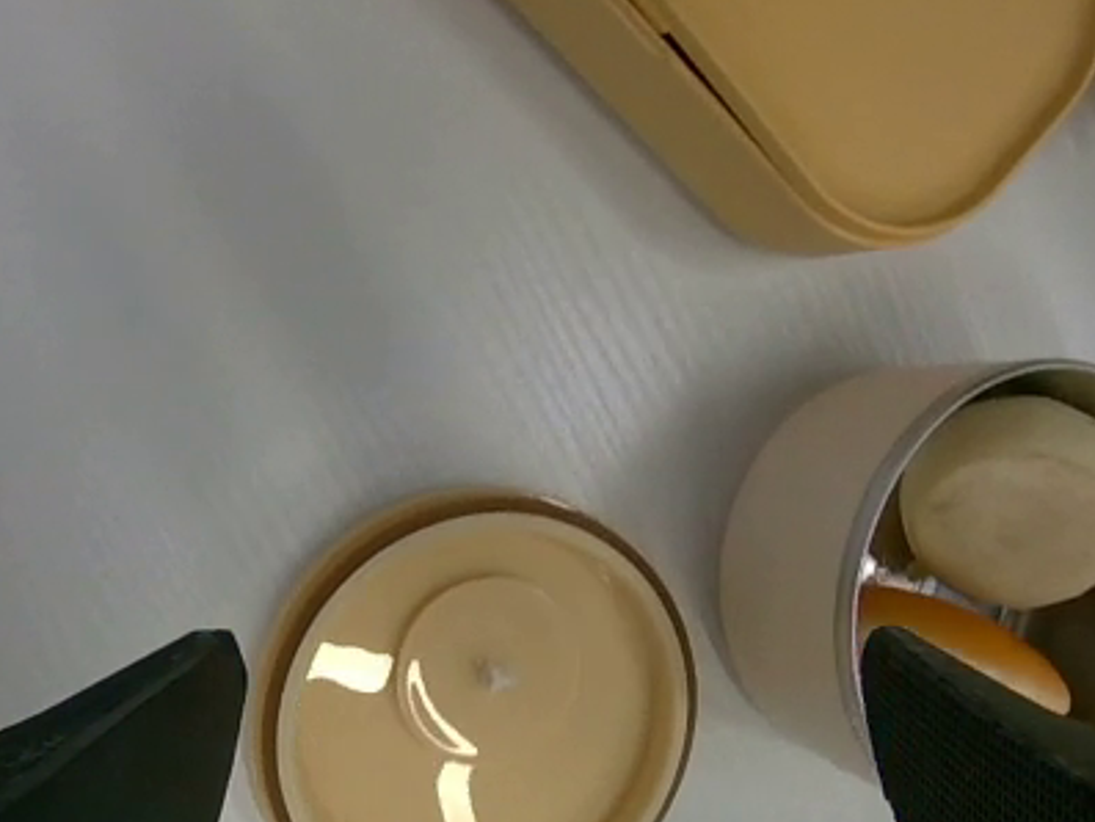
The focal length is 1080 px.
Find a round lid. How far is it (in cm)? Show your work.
Pixel: (475, 724)
Edge pixels: (263, 715), (690, 715)
Size in pixels = 690 - 263 = 427 px
Actual size ≈ 10.8 cm
Depth = focal length · actual size / size in pixels = 1080 · 10.8 / 427 = 27.3 cm
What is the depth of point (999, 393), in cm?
27.9
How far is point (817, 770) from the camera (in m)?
0.316
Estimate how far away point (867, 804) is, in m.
0.323
